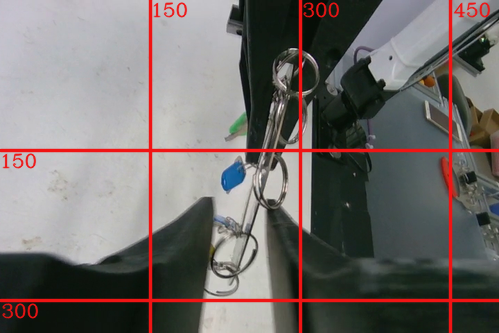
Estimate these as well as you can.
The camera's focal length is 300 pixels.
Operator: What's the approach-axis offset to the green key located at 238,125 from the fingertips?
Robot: Something like 28.7 centimeters.
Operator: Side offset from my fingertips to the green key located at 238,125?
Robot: Something like 1.7 centimeters left.
